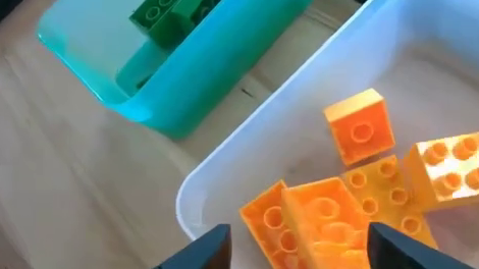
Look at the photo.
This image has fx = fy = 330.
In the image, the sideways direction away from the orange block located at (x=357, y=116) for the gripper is left.
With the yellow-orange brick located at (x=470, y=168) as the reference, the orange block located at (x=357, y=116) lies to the left in the picture.
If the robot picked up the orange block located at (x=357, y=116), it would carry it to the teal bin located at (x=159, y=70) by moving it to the left in the frame.
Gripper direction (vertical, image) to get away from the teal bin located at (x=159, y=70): down.
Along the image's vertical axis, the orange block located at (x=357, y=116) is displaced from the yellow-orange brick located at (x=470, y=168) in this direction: up.
